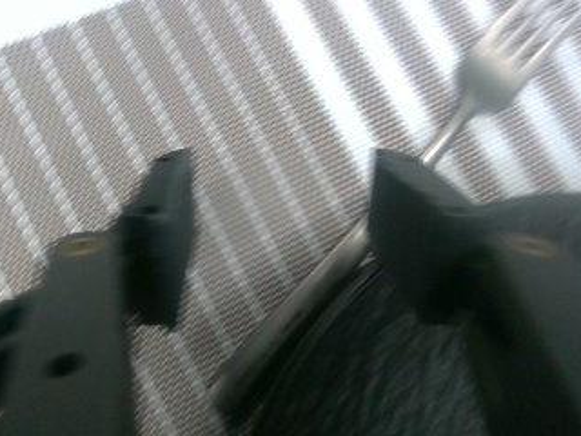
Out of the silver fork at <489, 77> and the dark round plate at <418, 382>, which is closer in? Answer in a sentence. Depth-wise, of the silver fork at <489, 77> and the dark round plate at <418, 382>, the nearer is the dark round plate.
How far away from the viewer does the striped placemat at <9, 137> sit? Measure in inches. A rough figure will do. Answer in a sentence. In camera coordinates, the striped placemat at <9, 137> has a depth of 4 inches.
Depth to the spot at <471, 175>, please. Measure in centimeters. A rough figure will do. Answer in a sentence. In camera coordinates, the spot at <471, 175> has a depth of 13 centimeters.
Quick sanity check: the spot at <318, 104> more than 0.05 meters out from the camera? yes
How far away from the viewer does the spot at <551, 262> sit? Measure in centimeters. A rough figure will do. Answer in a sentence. The spot at <551, 262> appears at a camera distance of 7 centimeters.
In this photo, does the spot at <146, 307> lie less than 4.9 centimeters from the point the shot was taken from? no
